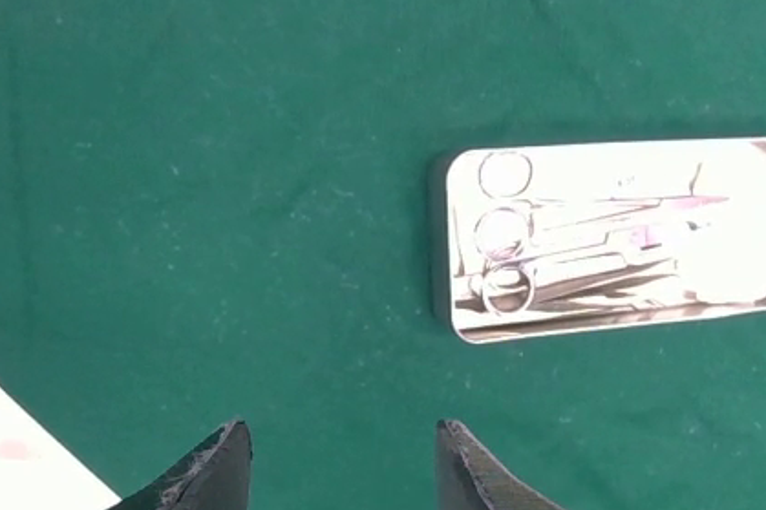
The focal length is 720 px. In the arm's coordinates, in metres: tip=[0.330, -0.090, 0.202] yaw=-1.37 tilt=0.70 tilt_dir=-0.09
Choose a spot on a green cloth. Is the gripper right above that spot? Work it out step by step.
Green cloth: at (128, 116)
Going straight down, the gripper lands at: (262, 297)
Gap right in the picture ~ -0.054 m
Gap up in the picture ~ 0.079 m
Picture right, in the arm's axes = (cos(yaw), sin(yaw)) = (cos(-1.37), sin(-1.37)) = (0.199, -0.980)
Picture up, in the arm's axes = (-sin(yaw), cos(yaw)) = (0.980, 0.199)
Move = gap right * picture right + gap up * picture up = -0.054 * (0.199, -0.980) + 0.079 * (0.980, 0.199) = (0.067, 0.069) m
New position = tip + move = (0.330, -0.090) + (0.067, 0.069) = (0.397, -0.021) m
Length of the move = sqrt(0.067**2 + 0.069**2) = 0.096 m
Lined up (within 0.02 m)? 0.096 >= 0.02, so no
